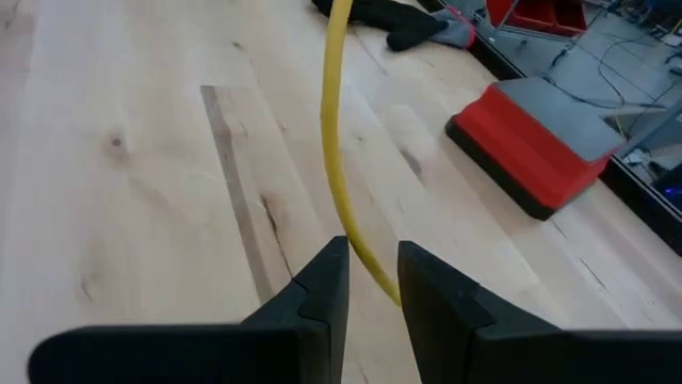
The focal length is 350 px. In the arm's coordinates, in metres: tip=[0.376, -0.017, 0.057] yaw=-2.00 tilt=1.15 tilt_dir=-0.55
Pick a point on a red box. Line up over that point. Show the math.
Red box: at (530, 141)
Going straight down, the gripper lands at: (326, 334)
Gap right in the picture ≈ 0.142 m
Gap up in the picture ≈ 0.145 m
Picture right, in the arm's axes = (cos(yaw), sin(yaw)) = (cos(-2.00), sin(-2.00)) = (-0.416, -0.909)
Picture up, in the arm's axes = (-sin(yaw), cos(yaw)) = (0.909, -0.416)
Move = gap right × picture right + gap up × picture up = 0.142 × (-0.416, -0.909) + 0.145 × (0.909, -0.416) = (0.073, -0.189) m
Goal = tip + move = (0.376, -0.017) + (0.073, -0.189) = (0.449, -0.206) m
Distance to move = √(0.073² + (-0.189)²) = 0.203 m
Lined up to begin with (within 0.02 m)? 0.203 ≥ 0.02, so no
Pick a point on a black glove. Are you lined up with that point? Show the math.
Black glove: at (396, 24)
Going straight down, the gripper lands at: (326, 334)
Gap right in the picture ≈ 0.066 m
Gap up in the picture ≈ 0.366 m
Picture right, in the arm's axes = (cos(yaw), sin(yaw)) = (cos(-2.00), sin(-2.00)) = (-0.416, -0.909)
Picture up, in the arm's axes = (-sin(yaw), cos(yaw)) = (0.909, -0.416)
Move = gap right × picture right + gap up × picture up = 0.066 × (-0.416, -0.909) + 0.366 × (0.909, -0.416) = (0.305, -0.212) m
Goal = tip + move = (0.376, -0.017) + (0.305, -0.212) = (0.681, -0.229) m
Distance to move = √(0.305² + (-0.212)²) = 0.371 m
Lined up (within 0.02 m)? 0.371 ≥ 0.02, so no
